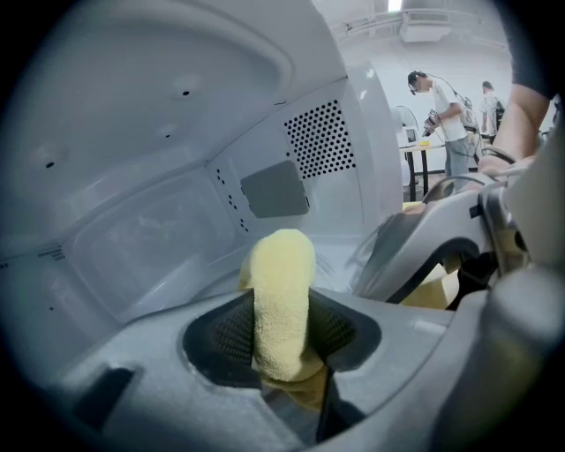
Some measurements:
Looking through the camera, pixel (287, 333) is about seventy-three millimetres away.
Between pixel (222, 282) and pixel (258, 128), the nearer to the camera turns out to be pixel (258, 128).
The scene depth at pixel (182, 200) is two hundred six millimetres.
In the depth comparison of pixel (165, 199) and pixel (332, 202), the closer one is pixel (332, 202).
Measured from the camera, pixel (286, 285) is seventy-seven millimetres away.
The actual distance between pixel (222, 282) and pixel (286, 285) is close to one hundred forty-five millimetres.
